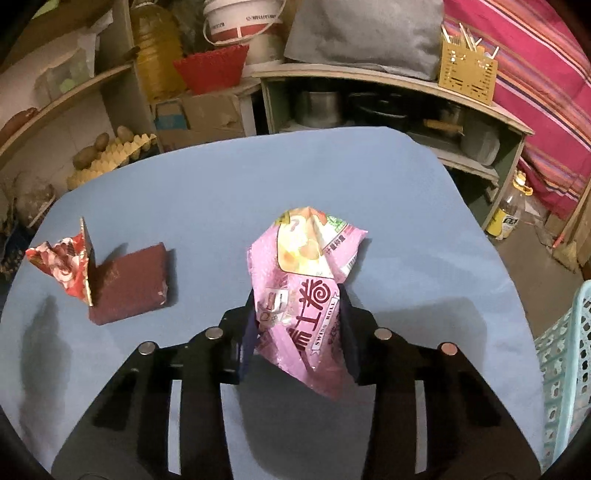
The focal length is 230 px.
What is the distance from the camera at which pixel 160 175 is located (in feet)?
0.840

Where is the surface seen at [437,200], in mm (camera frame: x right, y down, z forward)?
(139, -34, 191)

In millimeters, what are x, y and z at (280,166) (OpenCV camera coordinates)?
(-16, -75, 240)

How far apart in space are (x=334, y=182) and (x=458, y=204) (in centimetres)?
13.1

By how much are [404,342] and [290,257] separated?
0.226 feet

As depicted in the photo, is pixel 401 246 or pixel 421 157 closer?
pixel 401 246

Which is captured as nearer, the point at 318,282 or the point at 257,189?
the point at 318,282

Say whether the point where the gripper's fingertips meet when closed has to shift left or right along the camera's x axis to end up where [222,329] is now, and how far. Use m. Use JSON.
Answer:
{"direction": "left", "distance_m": 0.029}

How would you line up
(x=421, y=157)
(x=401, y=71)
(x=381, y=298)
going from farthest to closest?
(x=401, y=71), (x=421, y=157), (x=381, y=298)

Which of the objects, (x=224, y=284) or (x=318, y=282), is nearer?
(x=318, y=282)

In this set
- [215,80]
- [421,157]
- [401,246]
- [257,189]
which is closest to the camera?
[401,246]

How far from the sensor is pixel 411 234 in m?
0.165

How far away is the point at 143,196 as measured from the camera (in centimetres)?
23.0

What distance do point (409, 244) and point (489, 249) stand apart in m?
0.085

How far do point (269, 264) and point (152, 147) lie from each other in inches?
27.45

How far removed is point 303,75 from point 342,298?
21.75 inches

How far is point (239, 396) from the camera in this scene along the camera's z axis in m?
0.100

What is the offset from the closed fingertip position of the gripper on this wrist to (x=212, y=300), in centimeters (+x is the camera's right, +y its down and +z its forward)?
(-5.6, 0.7, 1.3)

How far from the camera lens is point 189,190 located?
0.742ft

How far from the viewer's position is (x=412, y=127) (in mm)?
577

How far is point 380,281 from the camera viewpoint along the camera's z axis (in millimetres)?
142

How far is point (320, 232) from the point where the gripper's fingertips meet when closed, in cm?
4.0

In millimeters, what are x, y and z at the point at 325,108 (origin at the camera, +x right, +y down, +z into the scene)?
(91, -379, 604)

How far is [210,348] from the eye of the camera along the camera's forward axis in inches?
2.66

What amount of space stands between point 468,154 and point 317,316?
2.394 feet

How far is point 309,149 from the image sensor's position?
0.853ft

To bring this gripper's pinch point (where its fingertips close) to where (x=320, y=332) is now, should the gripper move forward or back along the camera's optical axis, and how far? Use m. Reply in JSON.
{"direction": "back", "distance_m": 0.030}
